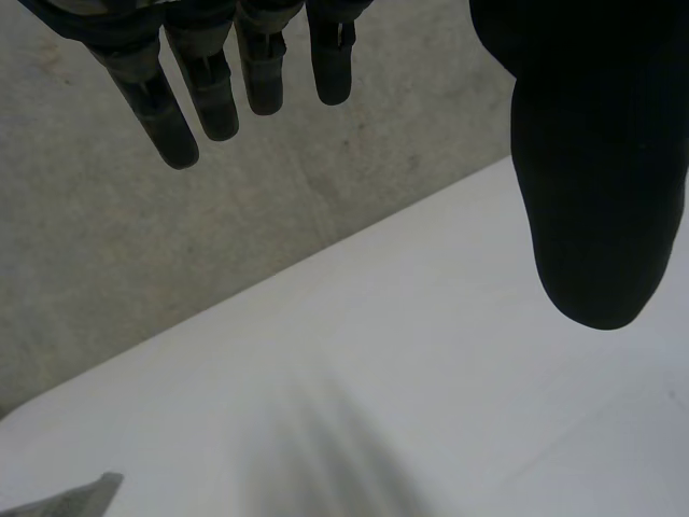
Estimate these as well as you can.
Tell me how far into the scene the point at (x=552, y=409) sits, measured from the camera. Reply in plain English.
The range from the camera to the point at (x=552, y=409) is 0.263 m.
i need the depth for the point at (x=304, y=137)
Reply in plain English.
The camera is separated from the point at (x=304, y=137) by 0.698 m.
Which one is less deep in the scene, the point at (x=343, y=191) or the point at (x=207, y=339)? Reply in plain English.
Comparing how far the point at (x=343, y=191) and the point at (x=207, y=339) are from the camera, the nearer is the point at (x=207, y=339).
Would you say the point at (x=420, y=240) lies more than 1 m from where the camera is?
No.
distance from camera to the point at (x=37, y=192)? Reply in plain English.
From the look of it, the point at (x=37, y=192) is 0.576 m from the camera.
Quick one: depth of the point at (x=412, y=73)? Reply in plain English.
The camera sees the point at (x=412, y=73) at a depth of 0.745 m.
